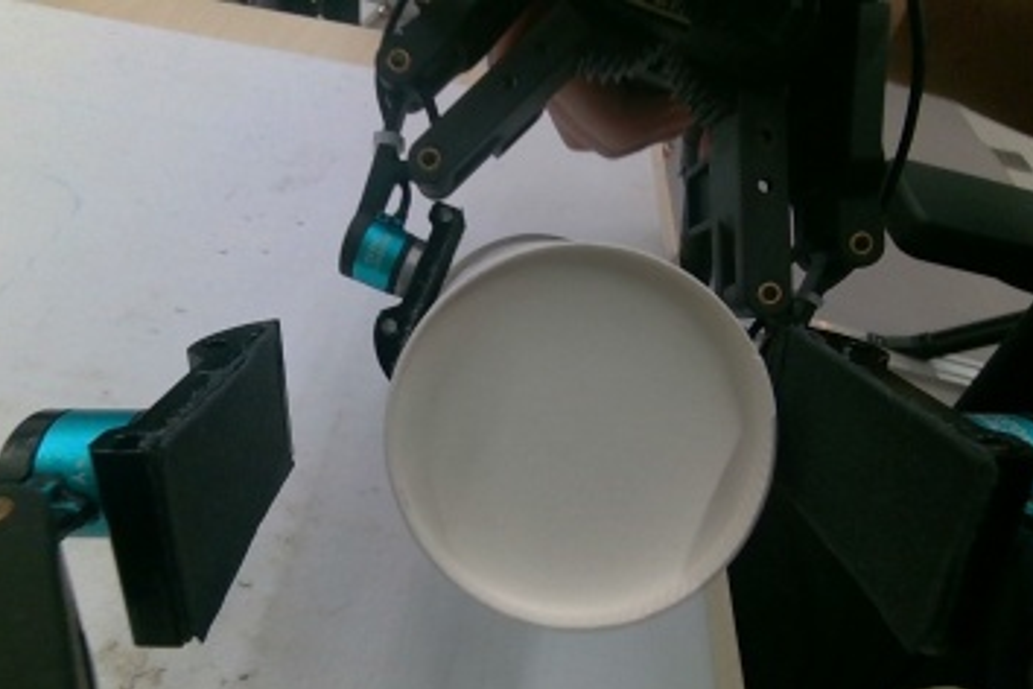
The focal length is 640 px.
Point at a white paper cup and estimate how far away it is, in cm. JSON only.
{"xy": [579, 430], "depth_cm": 8.4}
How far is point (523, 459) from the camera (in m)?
0.084
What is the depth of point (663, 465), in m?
0.085
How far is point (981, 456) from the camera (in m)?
0.065
